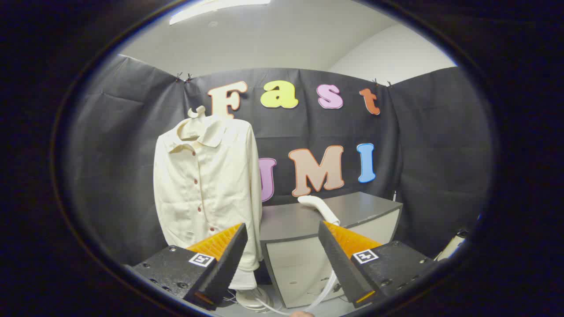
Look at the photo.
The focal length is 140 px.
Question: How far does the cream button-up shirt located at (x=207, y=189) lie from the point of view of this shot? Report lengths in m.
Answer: approximately 0.386 m

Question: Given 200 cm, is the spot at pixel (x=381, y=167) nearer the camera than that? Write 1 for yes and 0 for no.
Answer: 1

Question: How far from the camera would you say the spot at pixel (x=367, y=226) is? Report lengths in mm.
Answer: approximately 365 mm

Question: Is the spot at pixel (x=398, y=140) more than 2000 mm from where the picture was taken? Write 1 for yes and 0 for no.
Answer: 0

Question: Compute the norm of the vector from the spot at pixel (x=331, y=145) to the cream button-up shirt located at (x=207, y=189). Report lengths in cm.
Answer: approximately 75.9 cm

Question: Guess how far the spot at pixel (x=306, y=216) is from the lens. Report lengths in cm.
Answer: approximately 48.3 cm

